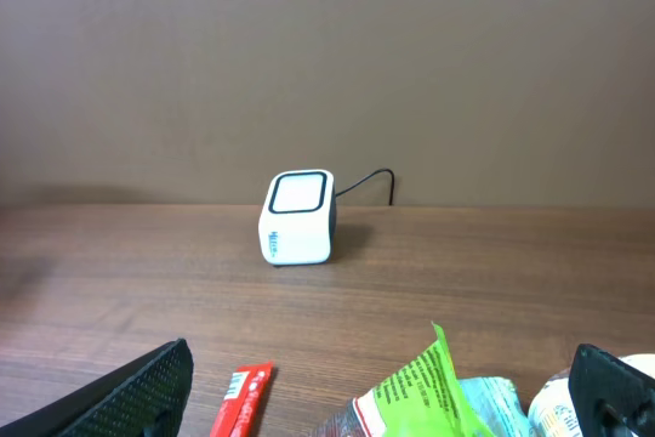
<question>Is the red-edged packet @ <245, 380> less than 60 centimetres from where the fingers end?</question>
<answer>yes</answer>
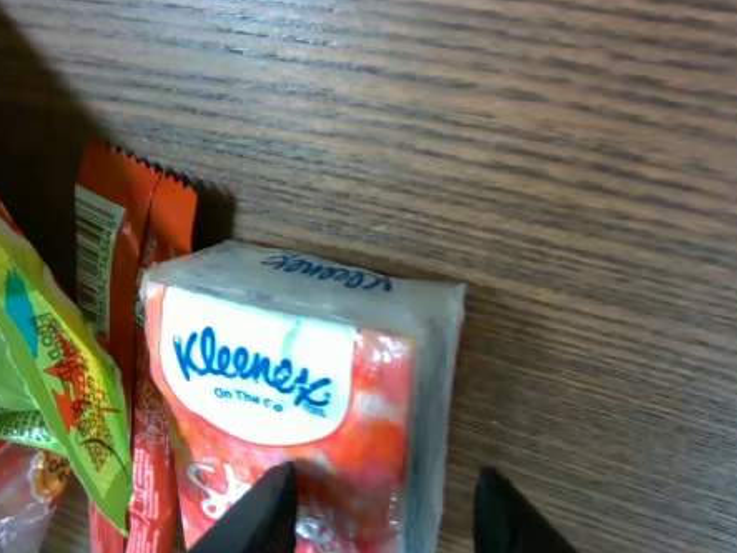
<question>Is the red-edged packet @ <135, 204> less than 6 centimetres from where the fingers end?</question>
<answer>no</answer>
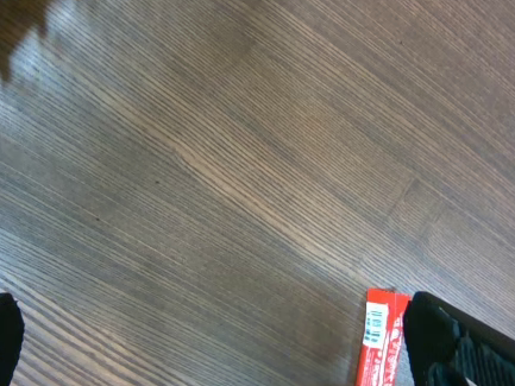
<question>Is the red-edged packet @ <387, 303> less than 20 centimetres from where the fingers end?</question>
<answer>no</answer>
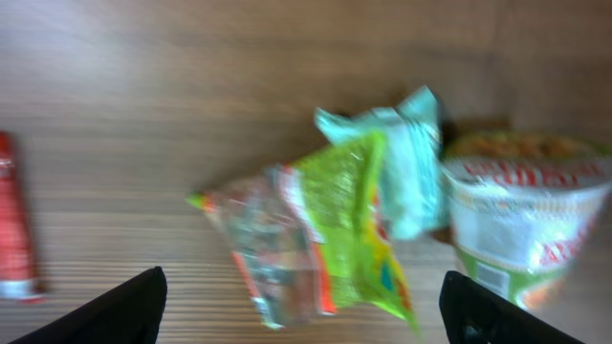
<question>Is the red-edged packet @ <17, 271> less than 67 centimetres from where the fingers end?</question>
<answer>yes</answer>
